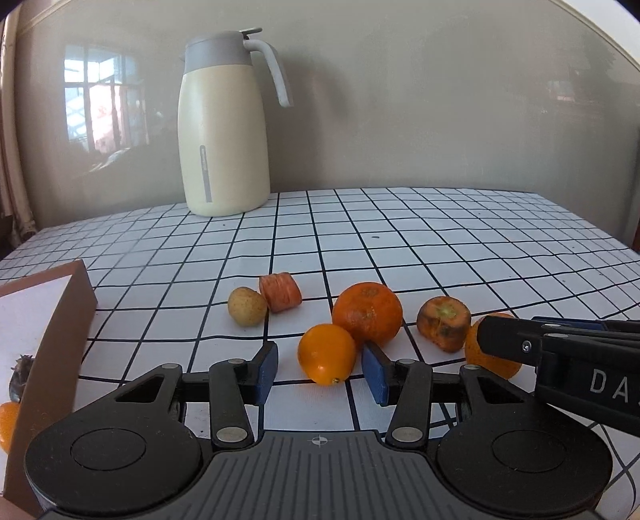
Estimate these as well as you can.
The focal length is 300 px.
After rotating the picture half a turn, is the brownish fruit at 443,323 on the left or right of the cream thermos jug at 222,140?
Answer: left
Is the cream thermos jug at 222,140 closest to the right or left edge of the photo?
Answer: left
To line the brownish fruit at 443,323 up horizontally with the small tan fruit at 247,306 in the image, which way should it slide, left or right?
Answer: left
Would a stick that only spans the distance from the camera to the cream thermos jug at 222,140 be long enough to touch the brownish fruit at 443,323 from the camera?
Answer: yes
